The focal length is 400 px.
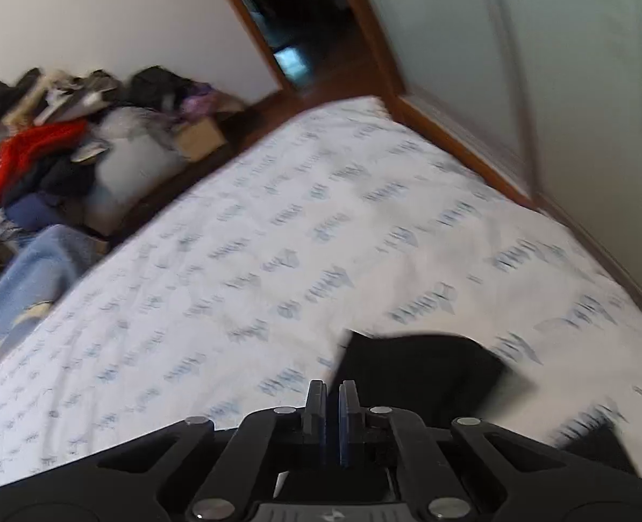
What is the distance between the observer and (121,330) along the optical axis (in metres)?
0.43

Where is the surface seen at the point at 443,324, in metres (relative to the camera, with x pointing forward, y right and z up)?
(0.244, 0.077, -0.039)

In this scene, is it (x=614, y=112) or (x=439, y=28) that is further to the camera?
(x=439, y=28)

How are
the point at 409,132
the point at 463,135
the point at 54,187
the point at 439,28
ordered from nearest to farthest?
the point at 409,132
the point at 439,28
the point at 463,135
the point at 54,187

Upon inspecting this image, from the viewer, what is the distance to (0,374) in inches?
22.80

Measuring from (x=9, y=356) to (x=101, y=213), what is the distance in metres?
1.29

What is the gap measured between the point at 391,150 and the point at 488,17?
40.1 cm

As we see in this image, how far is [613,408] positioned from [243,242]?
357mm

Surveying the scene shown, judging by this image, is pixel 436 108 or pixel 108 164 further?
pixel 108 164

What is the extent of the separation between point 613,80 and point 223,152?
1855mm

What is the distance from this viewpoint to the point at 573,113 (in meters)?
0.48

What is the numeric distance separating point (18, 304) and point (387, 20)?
139.6 cm

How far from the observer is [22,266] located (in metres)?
0.96

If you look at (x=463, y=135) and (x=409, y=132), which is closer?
(x=409, y=132)

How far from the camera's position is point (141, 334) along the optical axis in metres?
0.41

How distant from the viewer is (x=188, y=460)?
6.9 centimetres

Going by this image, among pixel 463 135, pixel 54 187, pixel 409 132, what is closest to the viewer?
pixel 409 132

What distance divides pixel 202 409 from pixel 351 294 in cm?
15.1

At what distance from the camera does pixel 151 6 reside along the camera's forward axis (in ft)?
5.62

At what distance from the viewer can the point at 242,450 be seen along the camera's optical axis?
0.07m

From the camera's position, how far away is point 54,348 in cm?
50.4

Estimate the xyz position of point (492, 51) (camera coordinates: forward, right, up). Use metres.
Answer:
(0.618, 0.304, 0.388)

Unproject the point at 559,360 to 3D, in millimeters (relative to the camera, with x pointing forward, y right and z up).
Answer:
(192, 133, -53)
